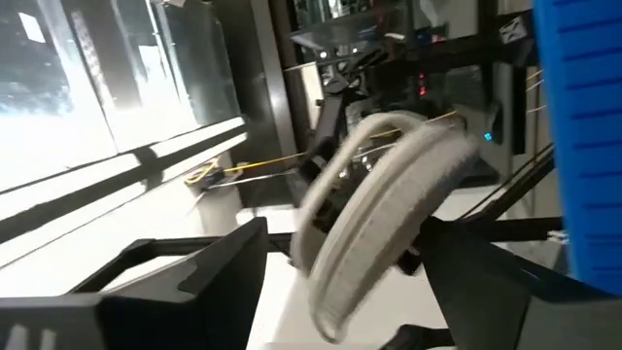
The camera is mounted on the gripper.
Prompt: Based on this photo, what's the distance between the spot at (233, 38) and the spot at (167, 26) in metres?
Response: 1.01

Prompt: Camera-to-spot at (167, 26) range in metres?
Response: 2.32

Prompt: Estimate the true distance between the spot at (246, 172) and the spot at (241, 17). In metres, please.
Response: 1.61

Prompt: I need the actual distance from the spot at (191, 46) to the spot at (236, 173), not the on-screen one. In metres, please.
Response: 1.30

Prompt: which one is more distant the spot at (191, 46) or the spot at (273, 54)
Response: spot at (273, 54)

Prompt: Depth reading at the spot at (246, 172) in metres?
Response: 3.50

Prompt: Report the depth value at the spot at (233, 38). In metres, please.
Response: 3.25

